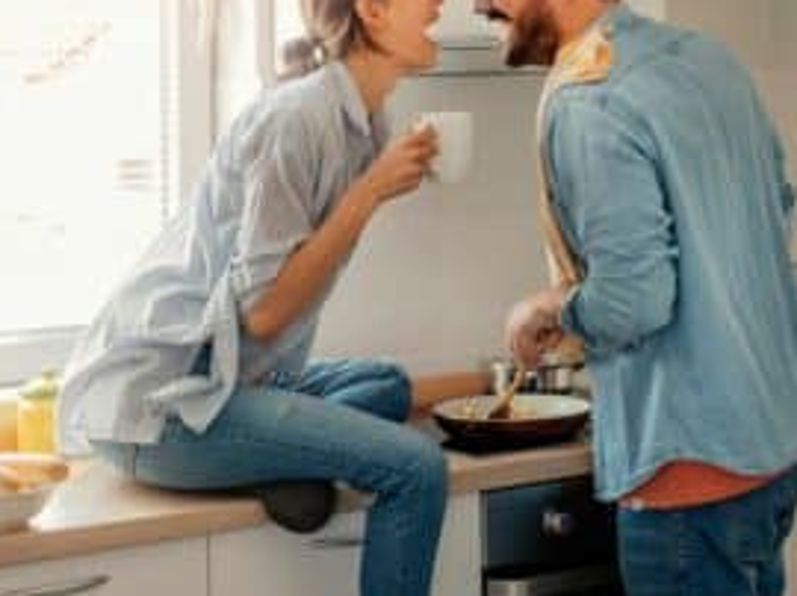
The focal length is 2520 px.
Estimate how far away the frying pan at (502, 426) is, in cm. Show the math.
Edges: (435, 426), (590, 419)
Actual span ≈ 23.4 cm
Apparent span = √((590 - 435)² + (426 - 419)²) = 155 px
Distance = focal length × actual span / apparent span = 2520 × 23.4 / 155 = 380.4 cm
